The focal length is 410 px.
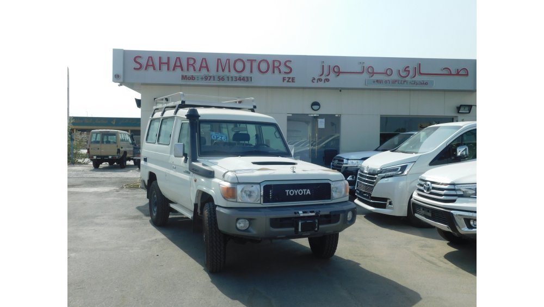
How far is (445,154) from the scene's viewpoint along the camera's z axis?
7707 millimetres

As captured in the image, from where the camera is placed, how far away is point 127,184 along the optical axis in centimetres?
1375

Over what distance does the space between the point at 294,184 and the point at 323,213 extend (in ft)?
1.59

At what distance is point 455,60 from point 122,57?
1200 centimetres

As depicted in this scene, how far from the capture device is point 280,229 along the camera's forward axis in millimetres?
4570

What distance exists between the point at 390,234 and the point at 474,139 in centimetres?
251

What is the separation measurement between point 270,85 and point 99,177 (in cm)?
776

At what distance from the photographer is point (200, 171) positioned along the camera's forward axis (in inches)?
210

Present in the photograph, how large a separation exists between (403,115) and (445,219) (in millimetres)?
10683

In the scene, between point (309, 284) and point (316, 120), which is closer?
point (309, 284)

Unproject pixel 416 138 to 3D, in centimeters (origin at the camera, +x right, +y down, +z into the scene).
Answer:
(309, -32, 869)

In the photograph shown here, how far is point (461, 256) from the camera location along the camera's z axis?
5910mm

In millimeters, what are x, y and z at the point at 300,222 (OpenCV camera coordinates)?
(320, 785, 4648)

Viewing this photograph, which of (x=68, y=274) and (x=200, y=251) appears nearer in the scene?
(x=68, y=274)

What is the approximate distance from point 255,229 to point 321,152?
35.8ft

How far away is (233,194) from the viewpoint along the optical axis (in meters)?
4.63

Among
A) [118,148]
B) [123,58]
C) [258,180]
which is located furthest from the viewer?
[118,148]

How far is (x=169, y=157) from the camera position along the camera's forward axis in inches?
268

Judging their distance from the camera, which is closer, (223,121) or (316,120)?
(223,121)

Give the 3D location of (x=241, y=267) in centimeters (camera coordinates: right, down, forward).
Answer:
(-40, 149, 532)

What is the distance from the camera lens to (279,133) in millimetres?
6621

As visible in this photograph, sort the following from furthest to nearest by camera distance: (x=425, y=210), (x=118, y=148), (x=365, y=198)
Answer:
(x=118, y=148) > (x=365, y=198) > (x=425, y=210)

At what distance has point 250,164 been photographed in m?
5.15
